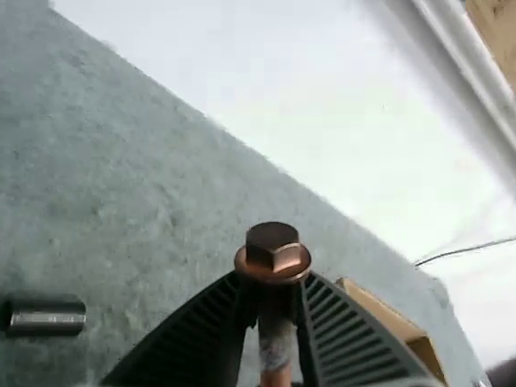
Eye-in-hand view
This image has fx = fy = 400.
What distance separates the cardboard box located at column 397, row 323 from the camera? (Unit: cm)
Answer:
44.3 cm
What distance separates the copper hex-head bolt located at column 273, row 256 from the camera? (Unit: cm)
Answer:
11.0 cm
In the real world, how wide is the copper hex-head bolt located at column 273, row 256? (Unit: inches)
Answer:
0.8 in
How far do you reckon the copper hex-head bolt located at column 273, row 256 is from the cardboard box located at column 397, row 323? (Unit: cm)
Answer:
37.2 cm
